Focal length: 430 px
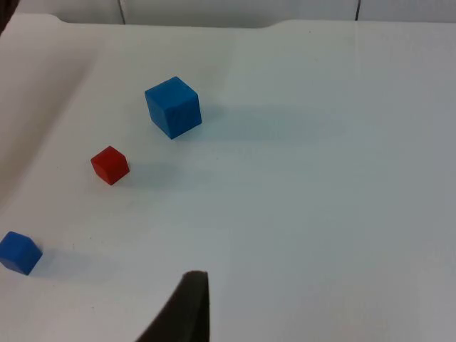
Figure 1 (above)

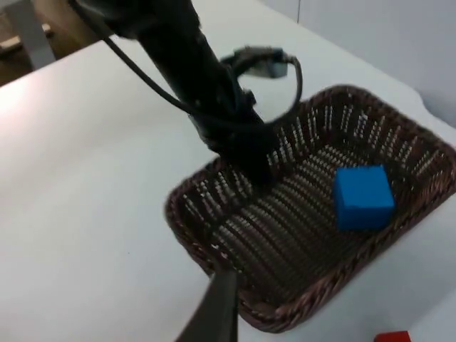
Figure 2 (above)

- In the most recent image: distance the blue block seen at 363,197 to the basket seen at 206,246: 18.3 centimetres.
